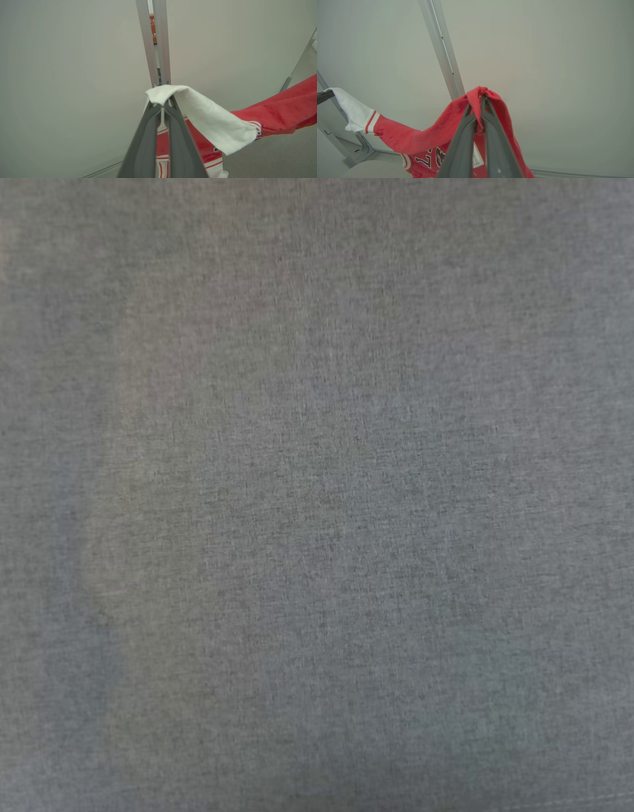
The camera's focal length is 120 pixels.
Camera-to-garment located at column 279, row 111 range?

0.185 m

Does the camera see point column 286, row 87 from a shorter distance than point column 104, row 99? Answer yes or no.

no

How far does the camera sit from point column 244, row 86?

0.661 m

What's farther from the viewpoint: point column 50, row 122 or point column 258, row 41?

point column 258, row 41

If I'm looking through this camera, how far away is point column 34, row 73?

0.325 m

